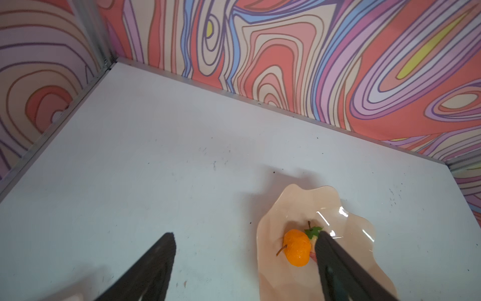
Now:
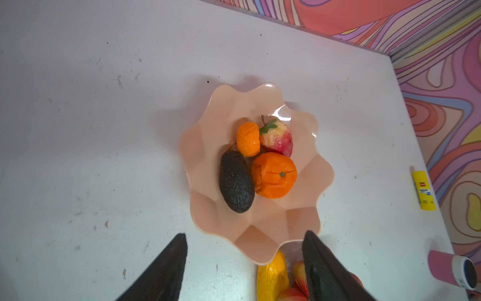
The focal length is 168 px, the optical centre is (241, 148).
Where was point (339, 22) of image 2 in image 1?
[389, 132]
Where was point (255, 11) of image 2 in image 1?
[312, 118]
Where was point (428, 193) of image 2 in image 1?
out of view
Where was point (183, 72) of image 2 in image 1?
[256, 163]
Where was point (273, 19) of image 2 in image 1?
[327, 124]
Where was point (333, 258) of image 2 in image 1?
on the gripper
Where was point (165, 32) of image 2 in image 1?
[248, 132]
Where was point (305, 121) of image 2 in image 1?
[360, 225]
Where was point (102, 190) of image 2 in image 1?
[188, 250]
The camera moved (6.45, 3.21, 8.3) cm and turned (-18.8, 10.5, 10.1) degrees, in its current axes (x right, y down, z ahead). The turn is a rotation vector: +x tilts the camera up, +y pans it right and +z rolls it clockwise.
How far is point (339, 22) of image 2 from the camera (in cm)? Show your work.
In image 1: (389, 132)
Lens distortion: small, but non-square pixels can throw off triangulation
Estimated depth ≈ 49.9 cm
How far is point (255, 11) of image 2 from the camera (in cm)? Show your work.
In image 1: (312, 118)
Lens distortion: small, but non-square pixels can throw off triangulation
Estimated depth ≈ 44.0 cm
